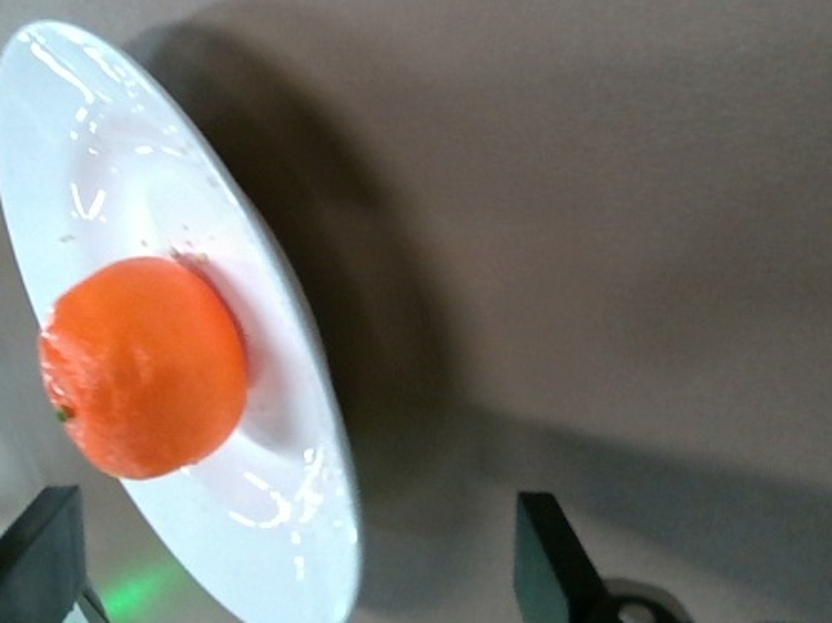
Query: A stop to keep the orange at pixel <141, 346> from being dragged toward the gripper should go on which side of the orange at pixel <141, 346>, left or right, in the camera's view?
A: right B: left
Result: A: right
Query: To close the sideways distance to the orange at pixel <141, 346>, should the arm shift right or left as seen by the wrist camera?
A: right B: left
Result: B: left
